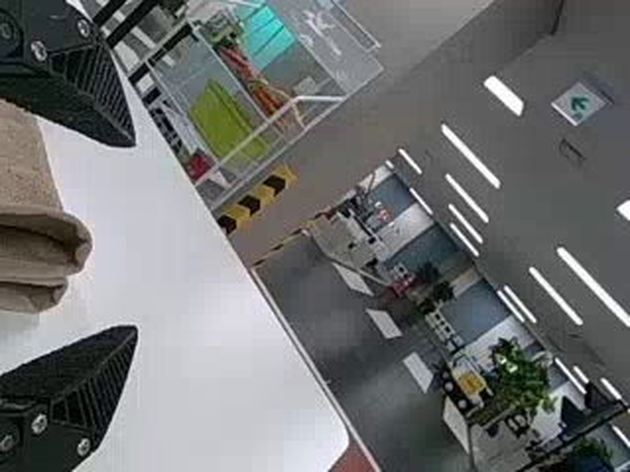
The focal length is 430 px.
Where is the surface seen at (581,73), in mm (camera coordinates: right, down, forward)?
(1838, -1122, 2996)

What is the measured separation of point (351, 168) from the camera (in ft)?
9.41

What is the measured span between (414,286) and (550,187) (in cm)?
374.0

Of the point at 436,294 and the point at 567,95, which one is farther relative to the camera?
the point at 436,294

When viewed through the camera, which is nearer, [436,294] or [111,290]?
[111,290]

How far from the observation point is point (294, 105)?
5.764 ft

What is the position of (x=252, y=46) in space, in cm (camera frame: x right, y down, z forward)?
(-37.0, -112.9, 251.2)

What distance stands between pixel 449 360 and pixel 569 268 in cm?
302.2

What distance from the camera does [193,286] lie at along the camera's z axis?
1.652 feet

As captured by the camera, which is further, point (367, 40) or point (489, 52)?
point (489, 52)

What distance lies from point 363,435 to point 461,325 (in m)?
5.73

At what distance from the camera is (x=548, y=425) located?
756.5cm

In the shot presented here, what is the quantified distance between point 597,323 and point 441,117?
5.59 metres

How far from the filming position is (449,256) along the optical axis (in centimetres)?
813.8

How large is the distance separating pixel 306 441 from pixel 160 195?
0.38 meters

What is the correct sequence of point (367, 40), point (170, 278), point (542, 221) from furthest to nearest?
point (542, 221), point (367, 40), point (170, 278)

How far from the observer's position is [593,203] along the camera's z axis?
165.16 inches

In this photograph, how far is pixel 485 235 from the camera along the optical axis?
798.1 cm

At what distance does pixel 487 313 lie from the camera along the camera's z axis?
827.2 cm

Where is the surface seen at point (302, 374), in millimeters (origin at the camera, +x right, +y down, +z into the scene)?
(-19, 196, 605)

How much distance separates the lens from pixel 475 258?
8.12 metres

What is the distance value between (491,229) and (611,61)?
18.076ft

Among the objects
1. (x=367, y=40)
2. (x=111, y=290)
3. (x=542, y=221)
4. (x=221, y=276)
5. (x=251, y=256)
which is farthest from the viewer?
(x=542, y=221)
